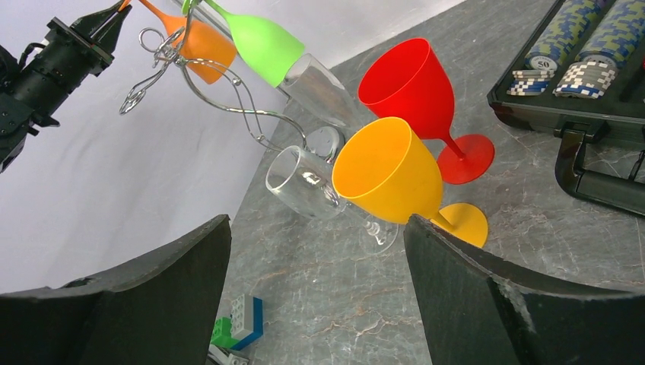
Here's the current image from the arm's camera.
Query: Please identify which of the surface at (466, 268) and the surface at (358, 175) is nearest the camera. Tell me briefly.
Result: The surface at (466, 268), I think.
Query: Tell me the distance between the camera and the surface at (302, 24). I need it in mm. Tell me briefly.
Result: The depth is 810mm.
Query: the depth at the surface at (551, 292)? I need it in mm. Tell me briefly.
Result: The surface at (551, 292) sits about 61mm away.
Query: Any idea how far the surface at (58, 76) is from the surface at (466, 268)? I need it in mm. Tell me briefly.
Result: roughly 579mm
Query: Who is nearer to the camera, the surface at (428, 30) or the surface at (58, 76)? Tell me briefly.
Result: That would be the surface at (58, 76).
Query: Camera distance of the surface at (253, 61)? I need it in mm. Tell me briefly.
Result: 490mm.
